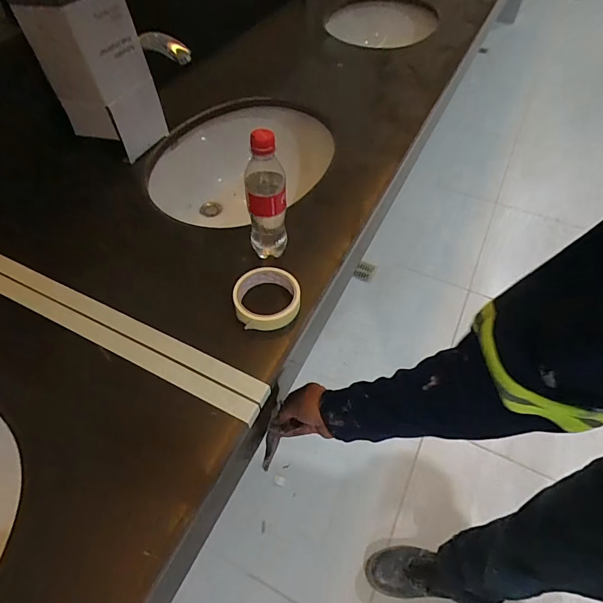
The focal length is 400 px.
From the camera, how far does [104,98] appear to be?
2.122 feet

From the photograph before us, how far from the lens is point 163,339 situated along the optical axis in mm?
522

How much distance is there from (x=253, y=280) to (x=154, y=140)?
1.288 feet

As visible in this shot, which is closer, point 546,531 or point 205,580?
point 546,531

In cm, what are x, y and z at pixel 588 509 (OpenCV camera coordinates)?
(38.8, 28.1, 53.9)

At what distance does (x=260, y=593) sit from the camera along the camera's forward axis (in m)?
1.032

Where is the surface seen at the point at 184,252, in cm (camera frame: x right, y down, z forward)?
(-19.6, -8.2, 66.7)

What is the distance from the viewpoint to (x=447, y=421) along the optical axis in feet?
1.355

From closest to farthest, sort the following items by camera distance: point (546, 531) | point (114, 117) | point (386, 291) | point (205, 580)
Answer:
point (546, 531), point (114, 117), point (205, 580), point (386, 291)

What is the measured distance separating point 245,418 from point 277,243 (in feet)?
0.856

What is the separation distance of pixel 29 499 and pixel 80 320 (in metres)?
0.217

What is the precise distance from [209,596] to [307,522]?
0.304 meters

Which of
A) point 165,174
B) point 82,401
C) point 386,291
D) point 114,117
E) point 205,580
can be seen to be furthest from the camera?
point 386,291

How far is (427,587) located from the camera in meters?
0.952

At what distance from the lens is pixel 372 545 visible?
1.097 m

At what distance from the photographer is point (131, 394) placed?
479 mm

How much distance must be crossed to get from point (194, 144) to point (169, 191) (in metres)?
0.124

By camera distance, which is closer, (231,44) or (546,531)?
(546,531)

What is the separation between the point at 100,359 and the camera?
503 mm

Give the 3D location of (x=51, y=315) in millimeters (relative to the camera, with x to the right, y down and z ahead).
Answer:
(-341, 18, 543)

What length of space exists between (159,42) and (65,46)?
155 millimetres

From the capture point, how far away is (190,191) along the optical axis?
0.947 meters

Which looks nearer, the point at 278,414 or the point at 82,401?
the point at 82,401
